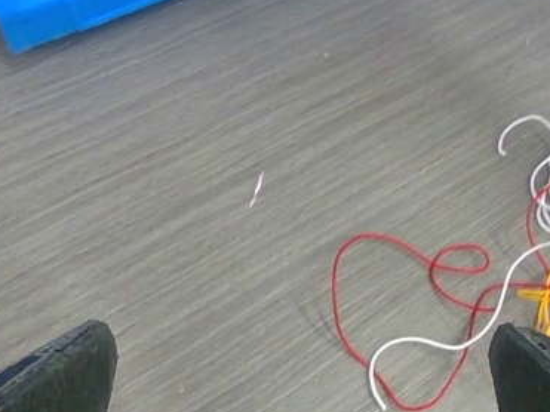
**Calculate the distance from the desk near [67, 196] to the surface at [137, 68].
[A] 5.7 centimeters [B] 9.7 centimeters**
B

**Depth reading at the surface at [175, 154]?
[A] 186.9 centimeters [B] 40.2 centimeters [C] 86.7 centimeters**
B

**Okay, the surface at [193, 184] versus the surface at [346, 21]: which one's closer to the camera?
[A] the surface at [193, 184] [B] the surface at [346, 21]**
A

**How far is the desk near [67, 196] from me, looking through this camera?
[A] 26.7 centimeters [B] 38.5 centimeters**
B

